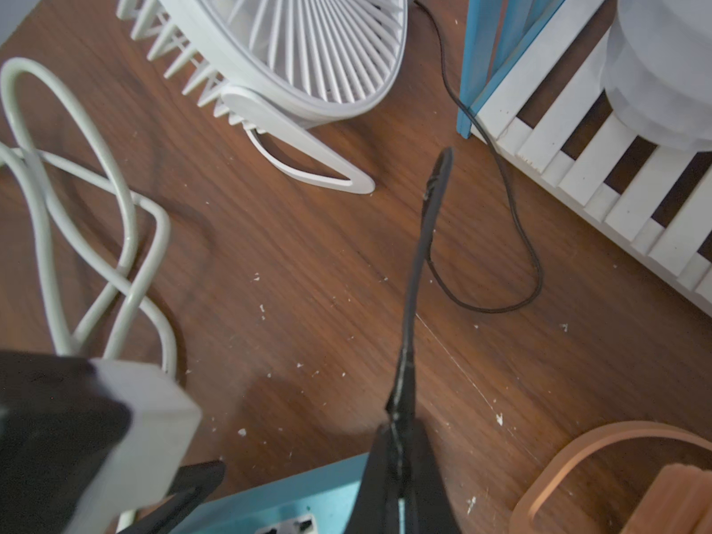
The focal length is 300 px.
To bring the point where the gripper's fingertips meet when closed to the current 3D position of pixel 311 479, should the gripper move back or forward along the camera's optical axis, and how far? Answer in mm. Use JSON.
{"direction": "forward", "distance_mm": 85}

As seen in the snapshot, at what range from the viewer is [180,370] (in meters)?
0.217

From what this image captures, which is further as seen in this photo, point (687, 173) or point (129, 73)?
point (129, 73)

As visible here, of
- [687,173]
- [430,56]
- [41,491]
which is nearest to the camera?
[41,491]

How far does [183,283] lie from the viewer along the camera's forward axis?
0.224m

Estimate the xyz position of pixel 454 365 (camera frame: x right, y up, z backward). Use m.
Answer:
(0.064, -0.059, -0.186)

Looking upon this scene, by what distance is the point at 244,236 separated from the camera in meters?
0.221

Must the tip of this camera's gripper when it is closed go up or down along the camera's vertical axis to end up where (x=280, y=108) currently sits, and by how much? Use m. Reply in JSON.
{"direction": "up", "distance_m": 0.117}

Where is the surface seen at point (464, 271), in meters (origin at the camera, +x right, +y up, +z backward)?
(0.072, -0.003, -0.191)

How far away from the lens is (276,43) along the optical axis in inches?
5.12

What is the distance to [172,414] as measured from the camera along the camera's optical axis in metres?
0.093

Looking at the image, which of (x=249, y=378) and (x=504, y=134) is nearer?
(x=504, y=134)

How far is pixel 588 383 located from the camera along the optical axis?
17.0 cm

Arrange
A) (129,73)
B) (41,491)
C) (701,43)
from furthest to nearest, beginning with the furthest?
1. (129,73)
2. (701,43)
3. (41,491)

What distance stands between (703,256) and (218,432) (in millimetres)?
316

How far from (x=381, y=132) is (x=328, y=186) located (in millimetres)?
53

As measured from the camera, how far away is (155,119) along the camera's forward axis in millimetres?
245

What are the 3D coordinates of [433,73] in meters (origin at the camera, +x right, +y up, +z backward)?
(0.056, 0.129, -0.211)

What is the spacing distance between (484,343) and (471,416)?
43 mm

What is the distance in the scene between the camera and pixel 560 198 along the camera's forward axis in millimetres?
177

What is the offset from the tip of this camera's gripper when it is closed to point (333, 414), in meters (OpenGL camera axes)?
(-0.023, -0.037, -0.100)

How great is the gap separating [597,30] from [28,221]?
0.423 m

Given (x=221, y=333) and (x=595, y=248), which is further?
(x=221, y=333)

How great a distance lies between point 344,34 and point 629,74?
0.143m

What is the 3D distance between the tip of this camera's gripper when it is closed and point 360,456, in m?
0.107

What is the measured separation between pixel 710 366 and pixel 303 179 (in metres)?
0.277

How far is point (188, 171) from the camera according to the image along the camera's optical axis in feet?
0.771
